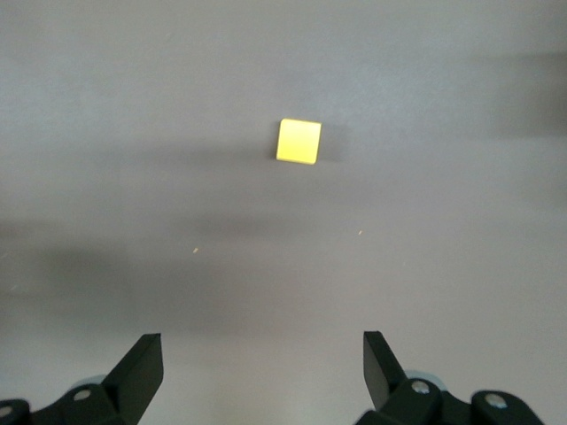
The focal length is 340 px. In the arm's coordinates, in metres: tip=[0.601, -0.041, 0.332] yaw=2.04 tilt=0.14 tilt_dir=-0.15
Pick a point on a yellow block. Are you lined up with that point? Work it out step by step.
Yellow block: at (299, 140)
Going straight down, the gripper lands at: (294, 201)
Offset right in the image ≈ 0.008 m
Offset up in the image ≈ 0.086 m
Image right, in the arm's axes = (cos(yaw), sin(yaw)) = (cos(2.04), sin(2.04)) = (-0.452, 0.892)
Image up, in the arm's axes = (-sin(yaw), cos(yaw)) = (-0.892, -0.452)
Move = offset right × image right + offset up × image up = 0.008 × (-0.452, 0.892) + 0.086 × (-0.892, -0.452) = (-0.080, -0.032) m
New position = tip + move = (0.601, -0.041) + (-0.080, -0.032) = (0.521, -0.073) m
Length of the move = √((-0.080)² + (-0.032)²) = 0.086 m
Lined up (within 0.02 m)? 0.086 ≥ 0.02, so no
